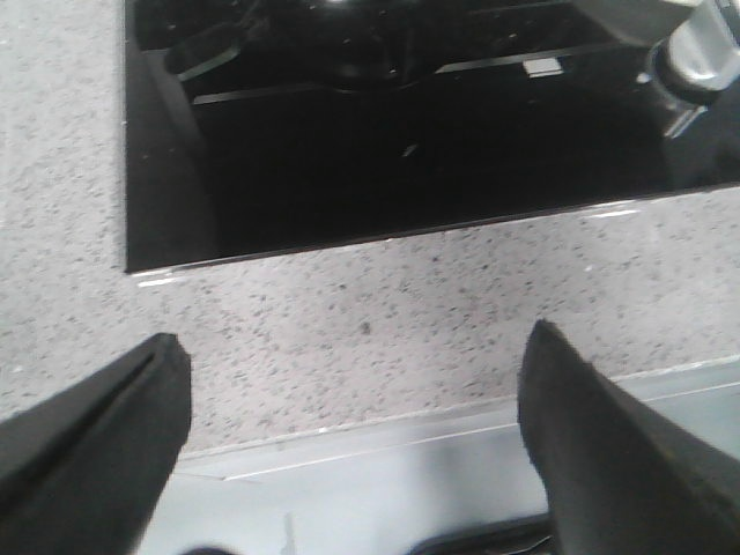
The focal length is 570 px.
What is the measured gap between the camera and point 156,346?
9.8cm

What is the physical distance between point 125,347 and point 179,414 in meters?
0.174

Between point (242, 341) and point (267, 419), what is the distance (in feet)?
0.121

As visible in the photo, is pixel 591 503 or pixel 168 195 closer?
pixel 591 503

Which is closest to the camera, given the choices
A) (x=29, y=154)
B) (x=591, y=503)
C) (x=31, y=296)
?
(x=591, y=503)

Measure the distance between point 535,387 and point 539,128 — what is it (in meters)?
0.225

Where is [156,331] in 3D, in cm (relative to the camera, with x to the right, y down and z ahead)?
(-9.8, 3.6, 26.2)

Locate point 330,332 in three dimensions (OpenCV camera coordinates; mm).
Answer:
(-19, 37, 263)

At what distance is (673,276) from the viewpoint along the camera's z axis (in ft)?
0.902

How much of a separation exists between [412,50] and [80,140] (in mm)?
187

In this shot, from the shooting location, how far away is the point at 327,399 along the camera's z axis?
251 millimetres

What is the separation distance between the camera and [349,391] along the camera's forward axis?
0.828 feet

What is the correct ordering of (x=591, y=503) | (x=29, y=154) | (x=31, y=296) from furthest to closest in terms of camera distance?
(x=29, y=154) > (x=31, y=296) > (x=591, y=503)

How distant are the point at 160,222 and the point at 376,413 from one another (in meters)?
0.140

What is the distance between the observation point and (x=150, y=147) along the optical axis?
298mm

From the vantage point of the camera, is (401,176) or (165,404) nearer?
(165,404)

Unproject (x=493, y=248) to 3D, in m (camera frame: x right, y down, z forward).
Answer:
(0.060, -0.002, 0.280)

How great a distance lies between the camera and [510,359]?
259mm

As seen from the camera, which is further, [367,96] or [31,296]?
[367,96]

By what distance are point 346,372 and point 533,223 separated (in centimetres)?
11.9

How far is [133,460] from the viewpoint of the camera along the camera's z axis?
0.086 m

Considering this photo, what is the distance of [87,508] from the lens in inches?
2.90

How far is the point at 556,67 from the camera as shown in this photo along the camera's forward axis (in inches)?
12.59
